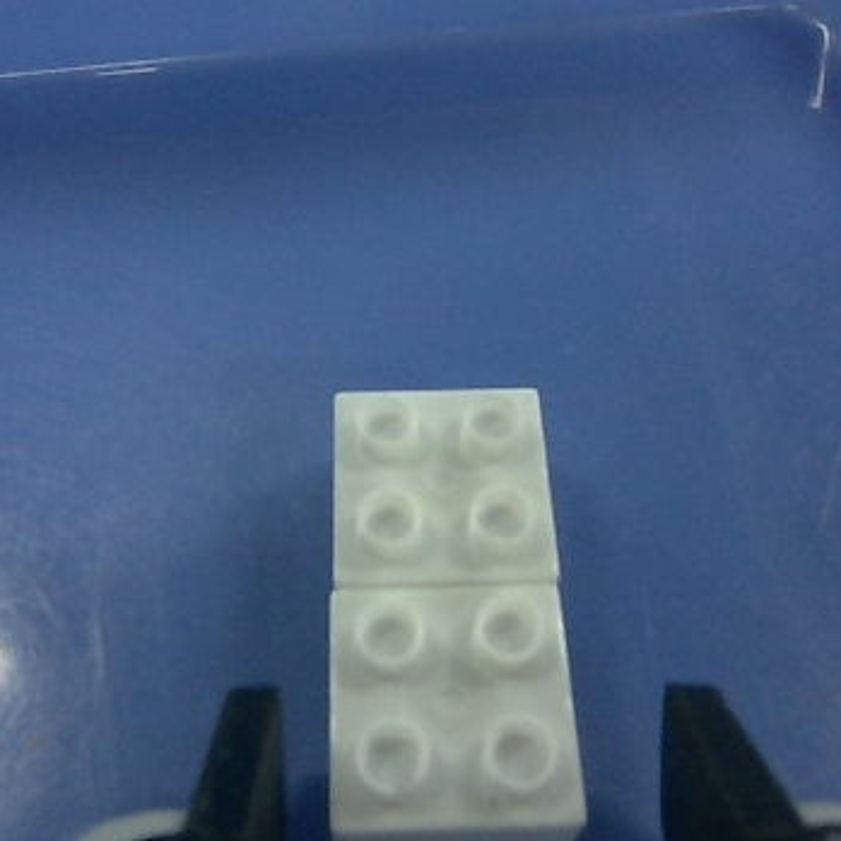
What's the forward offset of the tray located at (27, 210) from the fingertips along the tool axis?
About 2.8 in.
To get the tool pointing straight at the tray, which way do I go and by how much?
Approximately 3.3 in to the left and 3.0 in up.
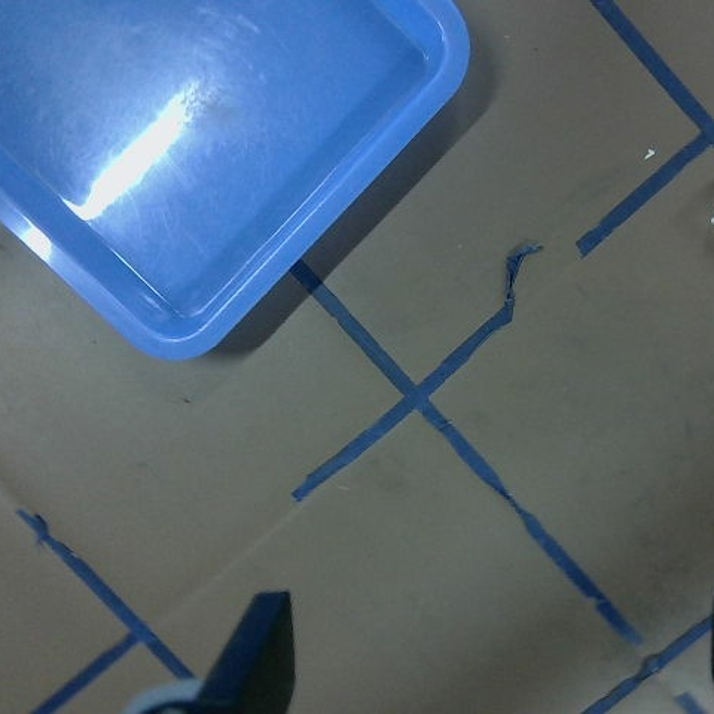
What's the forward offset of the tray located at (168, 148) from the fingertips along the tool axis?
About 10.8 in.
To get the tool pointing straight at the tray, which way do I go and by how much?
Approximately 7.1 in to the left and 6.1 in up.
